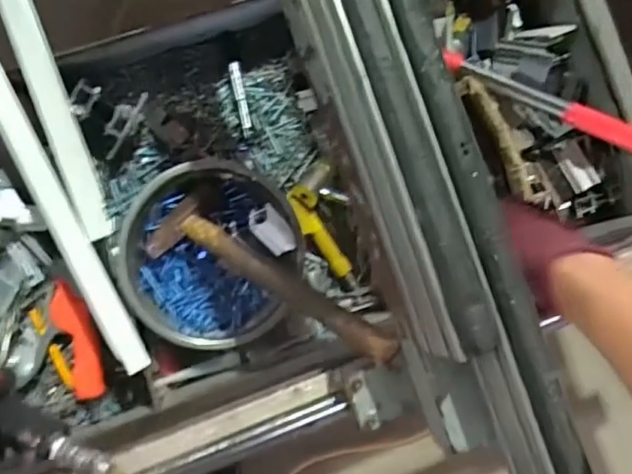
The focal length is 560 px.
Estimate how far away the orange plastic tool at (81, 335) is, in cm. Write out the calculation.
Opposite edges: (59, 279), (97, 398)
True size parallel to the image plane ≈ 14.2 cm
Apparent size = sqrt((97 - 59)^2 + (398 - 279)^2) = 125 px
Distance = focal length * true size / apparent size = 560 * 14.2 / 125 = 63.6 cm
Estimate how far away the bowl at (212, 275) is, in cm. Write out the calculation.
Opposite edges: (113, 256), (304, 255)
True size parallel to the image plane ≈ 21.7 cm
Apparent size = sqrt((304 - 113)^2 + (256 - 255)^2) = 191 px
Distance = focal length * true size / apparent size = 560 * 21.7 / 191 = 63.6 cm
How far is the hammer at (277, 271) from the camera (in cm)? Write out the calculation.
Opposite edges: (150, 235), (399, 351)
True size parallel to the image plane ≈ 27.1 cm
Apparent size = sqrt((399 - 150)^2 + (351 - 235)^2) = 275 px
Distance = focal length * true size / apparent size = 560 * 27.1 / 275 = 55.2 cm
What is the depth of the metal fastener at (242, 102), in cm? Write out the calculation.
Opposite edges: (232, 61), (248, 134)
True size parallel to the image plane ≈ 9.5 cm
Apparent size = sqrt((248 - 232)^2 + (134 - 61)^2) = 75 px
Distance = focal length * true size / apparent size = 560 * 9.5 / 75 = 70.9 cm
